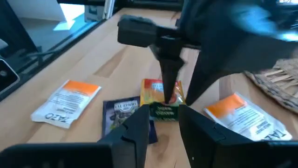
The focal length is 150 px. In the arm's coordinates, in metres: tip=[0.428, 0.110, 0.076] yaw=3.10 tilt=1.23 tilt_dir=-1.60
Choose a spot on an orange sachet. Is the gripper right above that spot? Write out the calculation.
Orange sachet: pixel (160, 91)
Spot straight below the gripper: (165, 160)
Error right in the image ≈ -0.001 m
Error up in the image ≈ 0.070 m
Image right, in the arm's axes = (cos(yaw), sin(yaw)) = (cos(3.10), sin(3.10)) = (-0.999, 0.042)
Image up, in the arm's axes = (-sin(yaw), cos(yaw)) = (-0.042, -0.999)
Move = error right × image right + error up × image up = -0.001 × (-0.999, 0.042) + 0.070 × (-0.042, -0.999) = (-0.002, -0.070) m
Target = tip + move = (0.428, 0.110) + (-0.002, -0.070) = (0.426, 0.040) m
Distance to move = √((-0.002)² + (-0.070)²) = 0.070 m
Lined up (within 0.02 m)? 0.070 ≥ 0.02, so no
